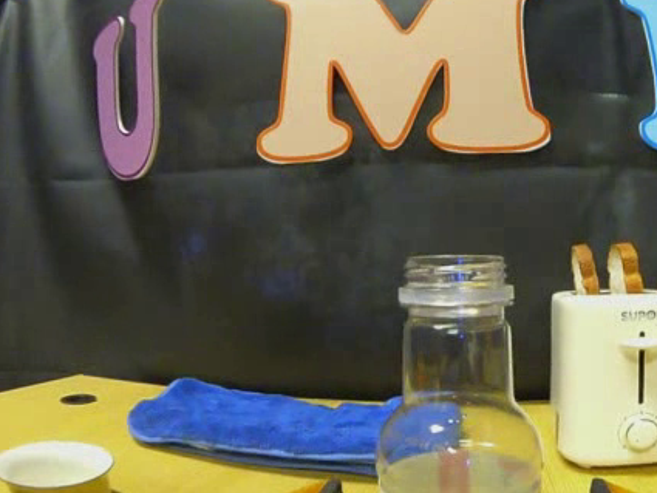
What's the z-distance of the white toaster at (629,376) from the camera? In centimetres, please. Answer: The white toaster at (629,376) sits about 31.7 centimetres away.
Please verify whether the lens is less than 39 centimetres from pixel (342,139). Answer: no
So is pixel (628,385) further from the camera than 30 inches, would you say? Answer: no
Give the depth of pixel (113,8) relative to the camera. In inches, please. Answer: That's 30.2 inches.
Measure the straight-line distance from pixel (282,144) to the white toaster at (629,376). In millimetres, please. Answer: ~512 millimetres
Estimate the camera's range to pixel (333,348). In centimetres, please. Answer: That's 64.0 centimetres.
